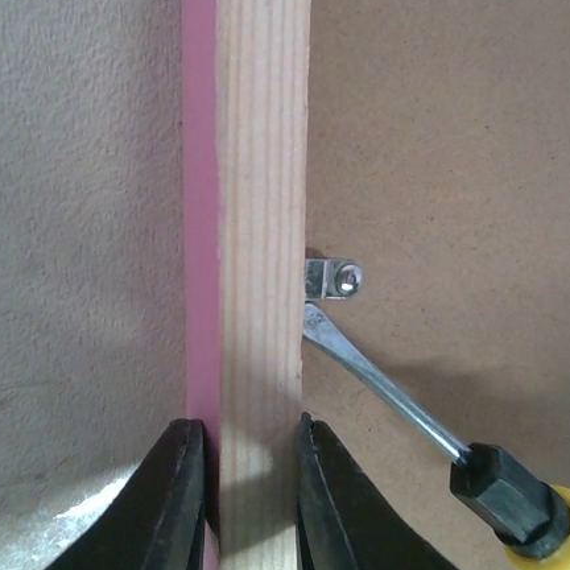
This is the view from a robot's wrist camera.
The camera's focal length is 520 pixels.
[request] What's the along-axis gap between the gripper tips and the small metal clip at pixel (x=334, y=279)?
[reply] around 0.8 inches
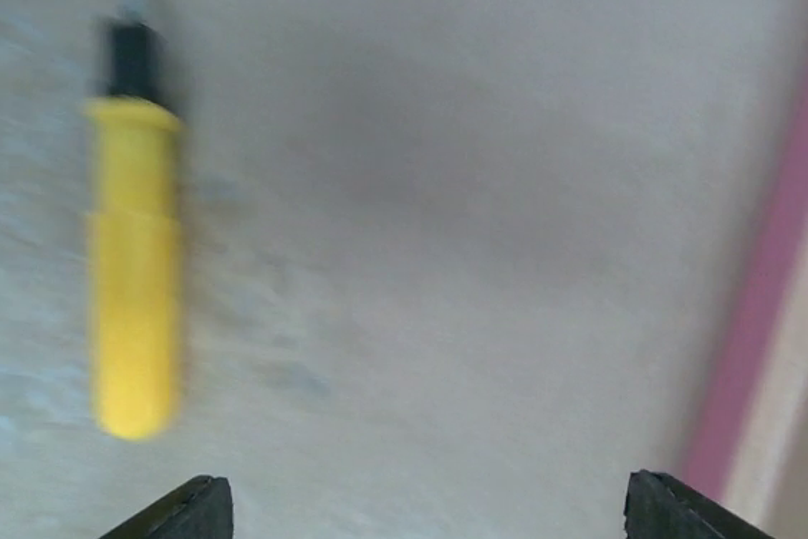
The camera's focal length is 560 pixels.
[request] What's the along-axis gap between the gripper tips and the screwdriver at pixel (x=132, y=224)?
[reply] around 2.2 inches
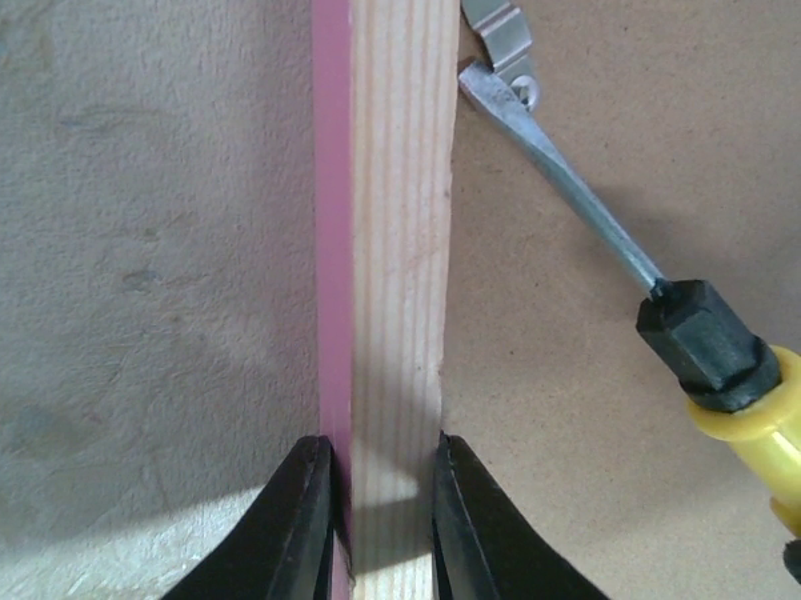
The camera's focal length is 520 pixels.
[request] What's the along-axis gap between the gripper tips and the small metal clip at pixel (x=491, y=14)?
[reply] around 1.0 inches
